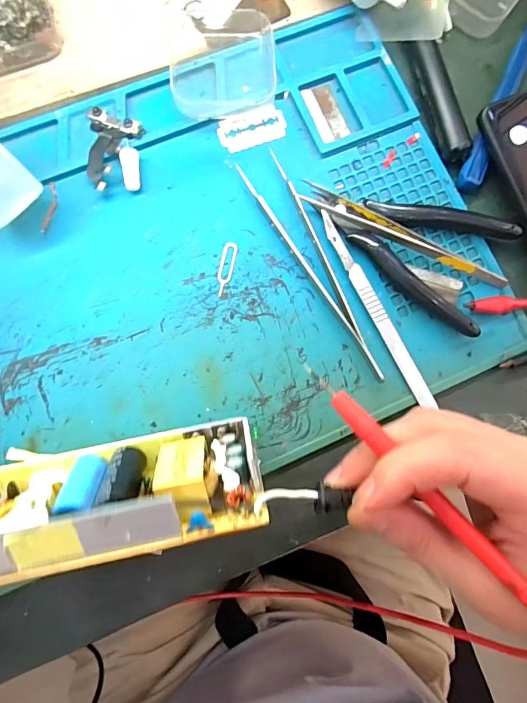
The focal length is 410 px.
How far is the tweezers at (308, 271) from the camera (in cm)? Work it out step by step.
Edges: (233, 161), (383, 379)
Real size across the line of sight ≈ 15.5 cm
Size in pixels = √((383 − 233)² + (379 − 161)²) = 265 px
Depth = focal length × real size / size in pixels = 410 × 15.5 / 265 = 24.0 cm
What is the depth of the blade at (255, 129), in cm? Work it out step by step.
Edges: (218, 139), (285, 119)
Real size across the line of sight ≈ 4.3 cm
Size in pixels = √((285 − 218)² + (139 − 119)²) = 70 px
Depth = focal length × real size / size in pixels = 410 × 4.3 / 70 = 25.2 cm
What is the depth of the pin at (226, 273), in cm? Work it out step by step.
Edges: (232, 242), (219, 297)
Real size across the line of sight ≈ 3.4 cm
Size in pixels = √((232 − 219)² + (297 − 242)²) = 57 px
Depth = focal length × real size / size in pixels = 410 × 3.4 / 57 = 24.5 cm
